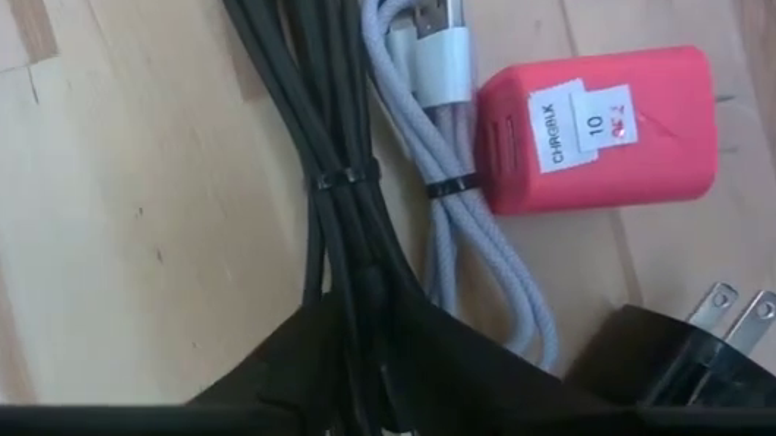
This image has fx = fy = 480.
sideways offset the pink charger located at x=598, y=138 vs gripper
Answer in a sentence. The sideways correction needed to align the end effector with the pink charger located at x=598, y=138 is 4.3 centimeters right.
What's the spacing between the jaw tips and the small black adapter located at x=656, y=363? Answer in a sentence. Distance from the claw tips to the small black adapter located at x=656, y=363 is estimated at 6.7 centimeters.
